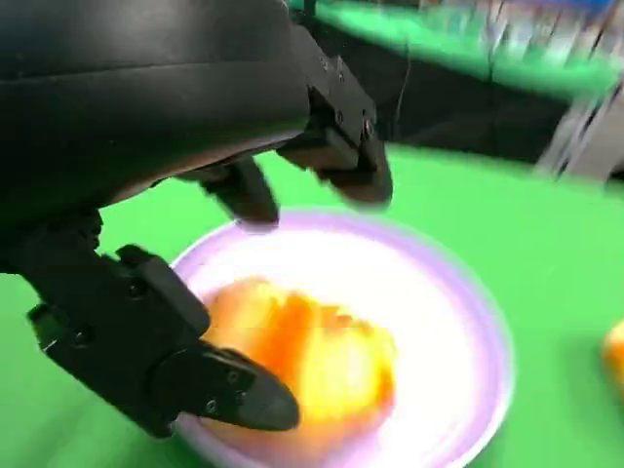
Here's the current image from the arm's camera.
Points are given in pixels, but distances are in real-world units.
Please give distance of pixel 543,285 from pixel 467,166.
0.231 metres
How far away from the viewer does pixel 543,285 sit?
0.304 metres
Say how far pixel 385,109 is from pixel 210,444.
0.822 metres
camera to pixel 352,419 distance pls
0.167 metres
Work out how far pixel 467,166 is from the camera's viewpoint.
0.495 metres
In the actual world, pixel 352,419 is how far from pixel 424,418?
0.047 metres
distance camera pixel 21,377
0.186 metres
